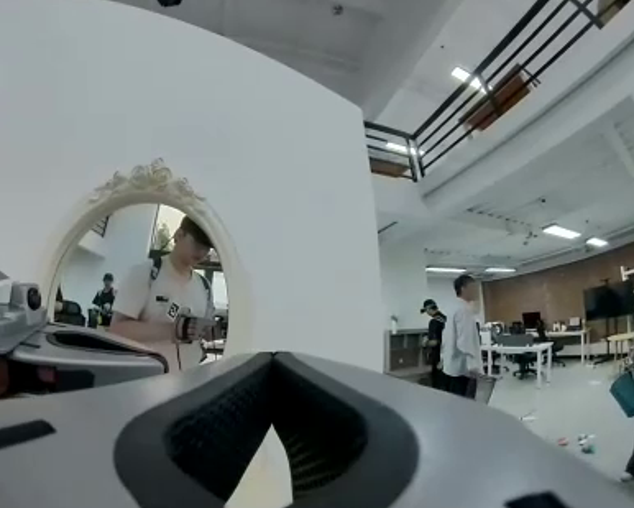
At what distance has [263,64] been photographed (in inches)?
30.94

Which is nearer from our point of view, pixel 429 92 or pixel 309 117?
pixel 309 117

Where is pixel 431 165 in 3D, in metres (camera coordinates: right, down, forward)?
(1.598, -1.195, 3.207)

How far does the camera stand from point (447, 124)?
9.637ft

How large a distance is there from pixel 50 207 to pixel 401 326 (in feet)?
13.891

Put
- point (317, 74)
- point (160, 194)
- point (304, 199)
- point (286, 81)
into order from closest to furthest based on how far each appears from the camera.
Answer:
1. point (160, 194)
2. point (304, 199)
3. point (286, 81)
4. point (317, 74)

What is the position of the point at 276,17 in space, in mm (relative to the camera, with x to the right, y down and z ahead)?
(-559, -4090, 3196)

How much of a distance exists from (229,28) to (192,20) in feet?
2.288

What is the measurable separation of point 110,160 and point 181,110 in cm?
26.0

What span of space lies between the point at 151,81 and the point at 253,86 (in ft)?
1.153

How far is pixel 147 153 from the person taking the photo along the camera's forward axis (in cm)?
53.1

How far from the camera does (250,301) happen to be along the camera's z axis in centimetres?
55.1

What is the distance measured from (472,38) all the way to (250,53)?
5.058 metres

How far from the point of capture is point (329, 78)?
451.6 centimetres

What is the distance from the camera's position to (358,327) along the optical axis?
676 mm

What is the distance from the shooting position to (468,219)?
3.115m

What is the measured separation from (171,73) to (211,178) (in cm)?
47.0

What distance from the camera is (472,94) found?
2468mm

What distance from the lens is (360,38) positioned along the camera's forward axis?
3657 mm

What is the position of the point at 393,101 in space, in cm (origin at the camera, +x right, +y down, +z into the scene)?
(168.8, -317.0, 465.3)

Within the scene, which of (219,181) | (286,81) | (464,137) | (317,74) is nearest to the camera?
(219,181)

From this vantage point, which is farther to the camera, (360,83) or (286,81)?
(360,83)

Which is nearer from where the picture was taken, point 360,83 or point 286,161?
point 286,161
